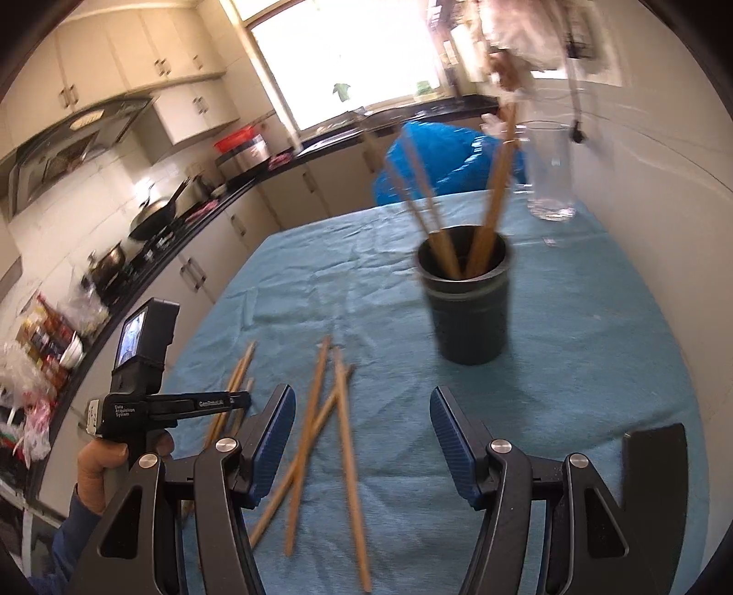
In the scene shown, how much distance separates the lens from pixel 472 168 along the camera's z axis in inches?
19.98

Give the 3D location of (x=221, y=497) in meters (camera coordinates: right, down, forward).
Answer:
(-0.036, 0.047, 0.055)

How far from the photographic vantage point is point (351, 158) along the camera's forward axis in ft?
4.334

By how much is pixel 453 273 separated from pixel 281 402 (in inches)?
7.08

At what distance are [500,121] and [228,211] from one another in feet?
4.527

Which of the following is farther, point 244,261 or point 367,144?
point 244,261

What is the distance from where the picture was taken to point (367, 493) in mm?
189

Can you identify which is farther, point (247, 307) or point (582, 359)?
point (247, 307)

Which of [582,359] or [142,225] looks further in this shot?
[142,225]

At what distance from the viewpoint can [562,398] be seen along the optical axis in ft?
0.597

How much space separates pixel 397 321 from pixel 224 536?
0.932 feet

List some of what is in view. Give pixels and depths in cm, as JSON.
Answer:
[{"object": "dark holder cup", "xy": [467, 302], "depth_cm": 18.7}]

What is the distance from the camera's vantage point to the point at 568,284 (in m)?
0.257

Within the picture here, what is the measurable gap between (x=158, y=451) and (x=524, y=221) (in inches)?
20.96

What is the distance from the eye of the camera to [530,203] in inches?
14.77

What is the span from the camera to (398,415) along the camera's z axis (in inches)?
9.13

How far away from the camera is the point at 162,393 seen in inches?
14.36

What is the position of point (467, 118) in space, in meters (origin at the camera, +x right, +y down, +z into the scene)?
(0.517, -0.960, 1.037)
